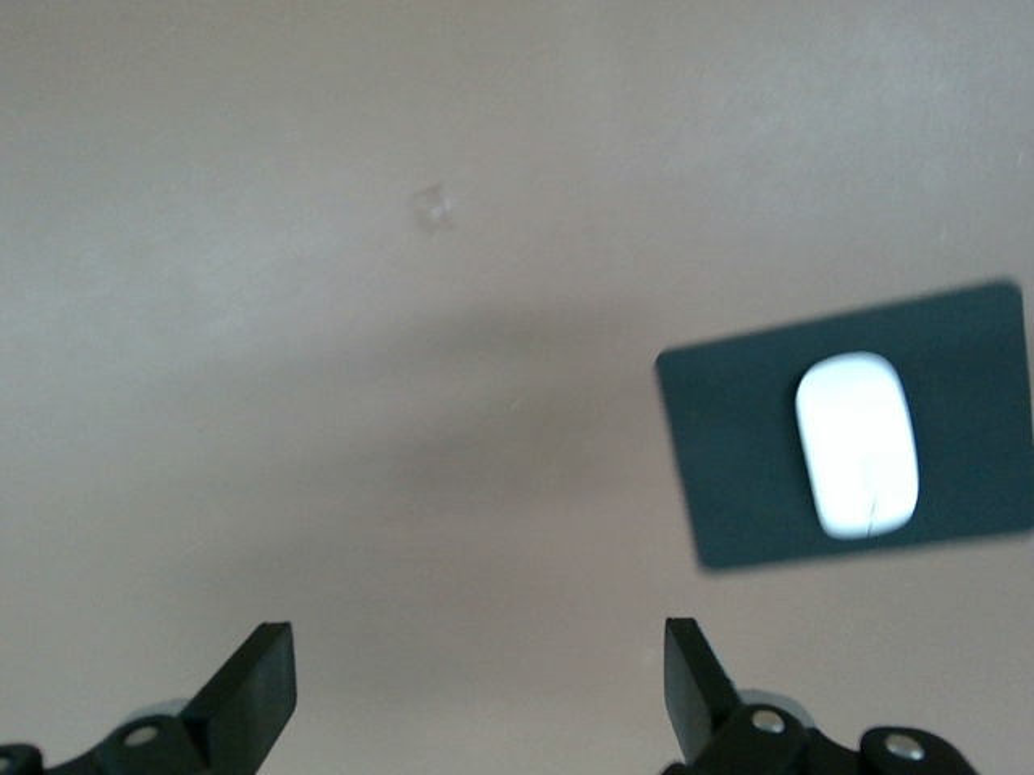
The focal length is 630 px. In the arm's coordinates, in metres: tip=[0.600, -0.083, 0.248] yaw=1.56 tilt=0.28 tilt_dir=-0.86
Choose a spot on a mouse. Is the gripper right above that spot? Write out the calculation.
Mouse: at (852, 404)
Where the gripper would land: (589, 383)
Offset right in the picture ≈ 0.157 m
Offset up in the picture ≈ -0.005 m
Picture right, in the arm's axes = (cos(yaw), sin(yaw)) = (cos(1.56), sin(1.56)) = (0.011, 1.000)
Picture up, in the arm's axes = (-sin(yaw), cos(yaw)) = (-1.000, 0.011)
Move = offset right × picture right + offset up × picture up = 0.157 × (0.011, 1.000) + (-0.005) × (-1.000, 0.011) = (0.007, 0.157) m
Goal = tip + move = (0.600, -0.083) + (0.007, 0.157) = (0.607, 0.074) m
Distance to move = √(0.007² + 0.157²) = 0.157 m
Lined up (within 0.02 m)? 0.157 ≥ 0.02, so no
